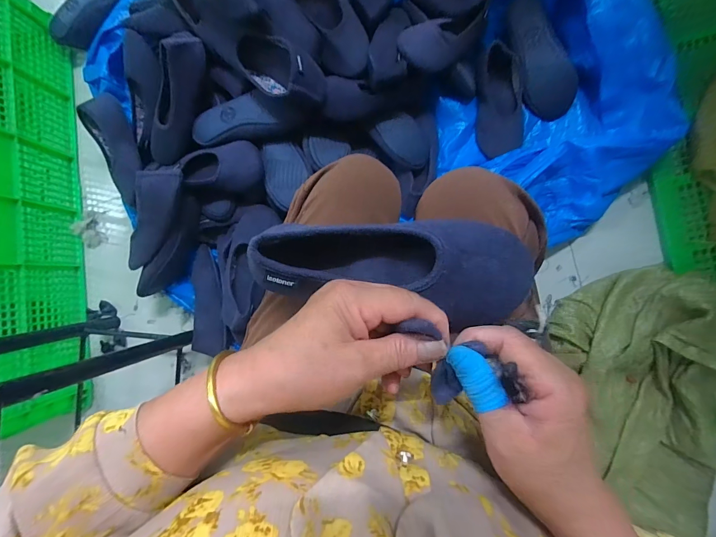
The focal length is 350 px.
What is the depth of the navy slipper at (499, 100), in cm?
74.4
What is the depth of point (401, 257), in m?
0.283
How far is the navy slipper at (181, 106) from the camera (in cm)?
71.3
